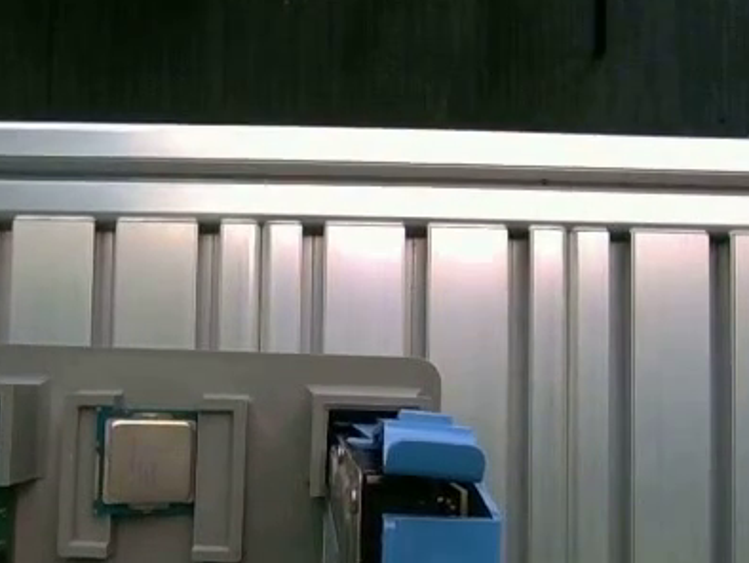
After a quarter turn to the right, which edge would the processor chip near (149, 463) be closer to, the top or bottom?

Top.

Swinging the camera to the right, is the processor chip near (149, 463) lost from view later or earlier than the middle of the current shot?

Earlier.

